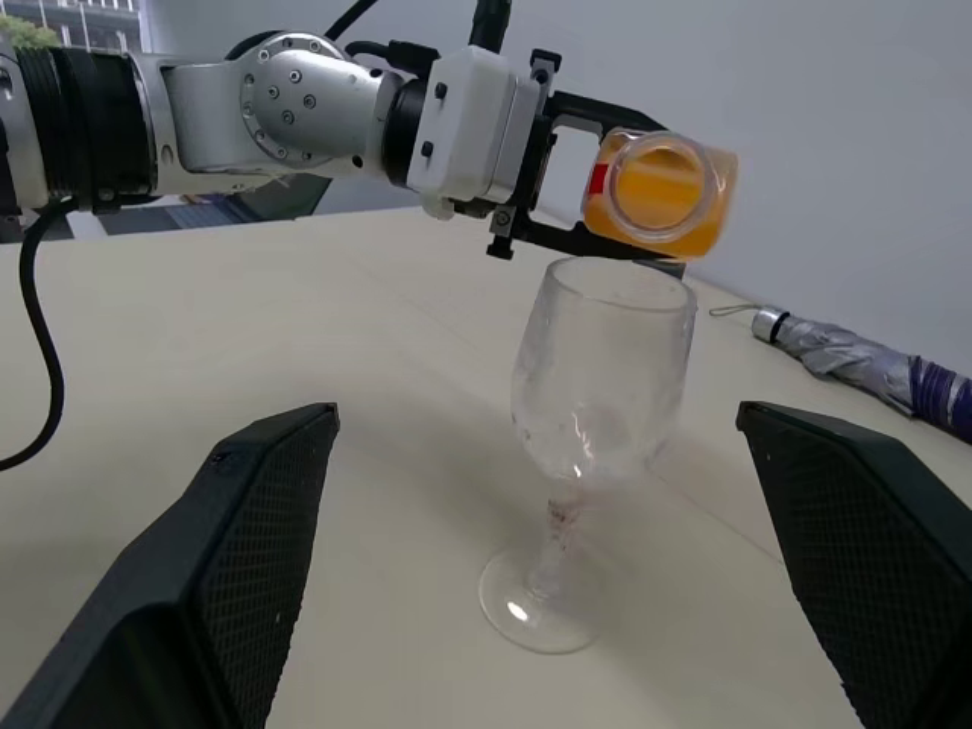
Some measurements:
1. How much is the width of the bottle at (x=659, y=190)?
I'd put it at 5.2 cm.
